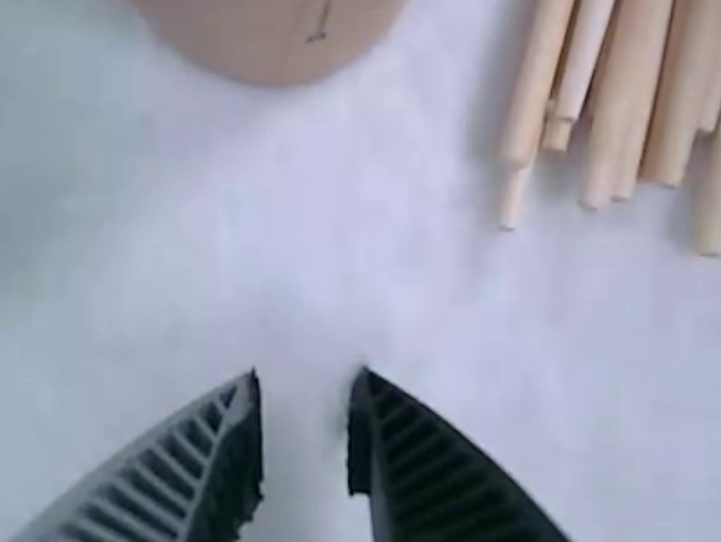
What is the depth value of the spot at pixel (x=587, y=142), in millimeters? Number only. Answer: 149
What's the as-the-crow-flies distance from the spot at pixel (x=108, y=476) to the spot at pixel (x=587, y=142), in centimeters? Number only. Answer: 9.9
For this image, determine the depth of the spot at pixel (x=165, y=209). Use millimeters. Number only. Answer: 156
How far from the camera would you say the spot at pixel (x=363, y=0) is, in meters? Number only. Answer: 0.132
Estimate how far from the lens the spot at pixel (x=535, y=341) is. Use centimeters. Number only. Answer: 14.6
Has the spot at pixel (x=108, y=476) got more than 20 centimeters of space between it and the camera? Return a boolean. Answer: False
